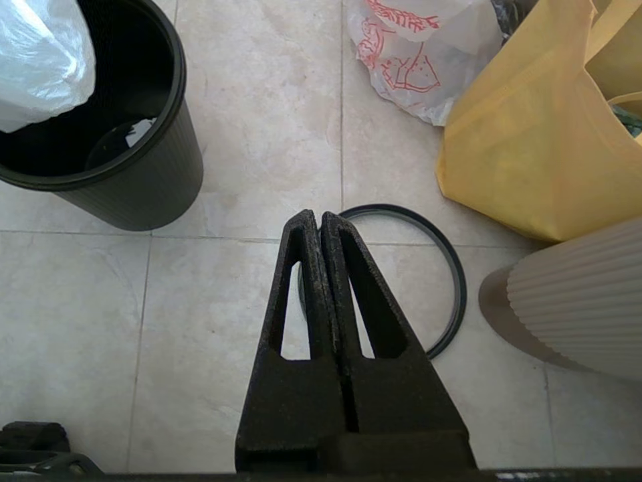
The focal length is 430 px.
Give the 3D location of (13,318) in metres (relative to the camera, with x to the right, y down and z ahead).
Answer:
(-0.469, 0.118, 0.607)

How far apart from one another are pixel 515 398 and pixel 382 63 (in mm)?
546

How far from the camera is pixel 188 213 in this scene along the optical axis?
667 mm

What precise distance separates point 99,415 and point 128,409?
4.1 cm

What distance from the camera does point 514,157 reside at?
0.572 metres

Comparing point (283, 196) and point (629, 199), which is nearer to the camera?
point (629, 199)

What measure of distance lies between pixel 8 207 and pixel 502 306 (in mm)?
773

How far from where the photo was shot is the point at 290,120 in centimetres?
71.4

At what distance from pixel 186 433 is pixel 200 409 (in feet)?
0.122

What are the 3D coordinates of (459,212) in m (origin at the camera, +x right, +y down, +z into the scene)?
(0.218, -0.045, 0.706)

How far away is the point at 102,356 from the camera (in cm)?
60.7

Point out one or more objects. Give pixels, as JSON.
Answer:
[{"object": "hoop", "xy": [448, 253]}]

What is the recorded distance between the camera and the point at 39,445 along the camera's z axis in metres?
0.482

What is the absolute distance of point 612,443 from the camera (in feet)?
2.162

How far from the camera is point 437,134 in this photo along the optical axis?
73.0 cm

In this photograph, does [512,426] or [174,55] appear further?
[512,426]

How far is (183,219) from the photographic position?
66.5 cm

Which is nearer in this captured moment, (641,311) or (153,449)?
(641,311)
